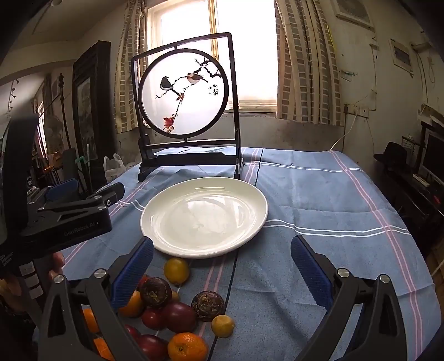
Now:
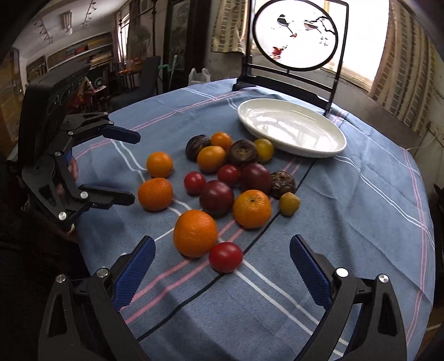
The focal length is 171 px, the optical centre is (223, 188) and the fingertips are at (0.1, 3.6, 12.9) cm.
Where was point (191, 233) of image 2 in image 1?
out of view
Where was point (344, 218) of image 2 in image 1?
[291, 305]
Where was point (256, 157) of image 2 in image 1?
[169, 294]
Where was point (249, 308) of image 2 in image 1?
out of view
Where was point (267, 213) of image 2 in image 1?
[201, 352]
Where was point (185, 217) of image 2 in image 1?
out of view
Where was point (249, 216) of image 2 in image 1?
out of view
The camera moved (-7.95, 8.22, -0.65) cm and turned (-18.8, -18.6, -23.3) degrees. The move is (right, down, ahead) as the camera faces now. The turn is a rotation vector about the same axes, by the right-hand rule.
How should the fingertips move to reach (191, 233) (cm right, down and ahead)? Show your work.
Match in image 1: out of view, so can't triangulate
Depth by eye ≈ 13.8 cm
Right of the camera = (x - centre x) × depth / focal length = (191 - 223) × 13.8 / 171 = -2.6 cm
Down from the camera = (y - centre y) × depth / focal length = (233 - 188) × 13.8 / 171 = 3.6 cm
From the fingertips = (right, down, depth) - fingertips = (-2.6, 3.6, 13.8) - (0.1, 3.6, 12.9) = (-2.7, 0.0, 0.9) cm
Between the fingers? maybe
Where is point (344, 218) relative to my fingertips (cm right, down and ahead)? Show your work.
Match in image 1: (291, 305)
Lens distortion: too large to triangulate
Depth by eye ≈ 18.7 cm
Right of the camera ≈ 16.5 cm
Down from the camera ≈ 4.0 cm
From the fingertips = (right, down, depth) - fingertips = (16.5, 4.0, 18.7) - (0.1, 3.6, 12.9) = (16.4, 0.4, 5.8) cm
Between the fingers? no
